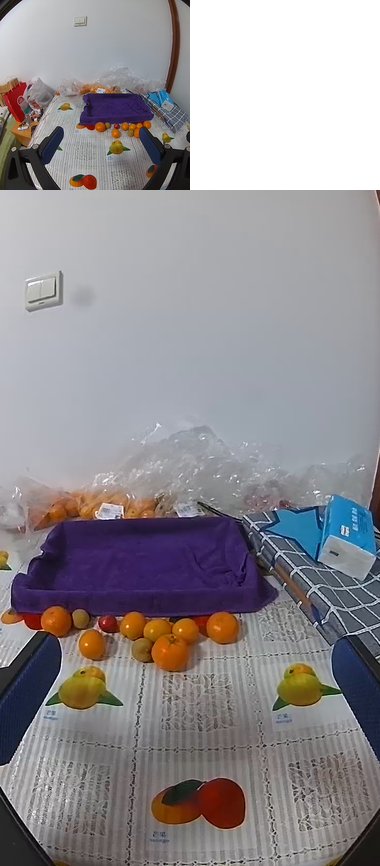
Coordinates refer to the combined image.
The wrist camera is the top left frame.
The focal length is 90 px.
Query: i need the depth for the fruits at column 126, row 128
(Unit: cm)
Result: Around 33.8 centimetres.
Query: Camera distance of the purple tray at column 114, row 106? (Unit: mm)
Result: Around 491 millimetres.
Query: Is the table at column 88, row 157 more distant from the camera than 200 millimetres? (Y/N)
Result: Y.
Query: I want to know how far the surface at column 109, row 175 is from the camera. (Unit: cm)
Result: Around 18.6 centimetres.
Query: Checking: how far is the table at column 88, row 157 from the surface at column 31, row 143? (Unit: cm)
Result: Around 25.0 centimetres.
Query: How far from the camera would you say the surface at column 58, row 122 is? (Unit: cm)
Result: Around 38.3 centimetres.
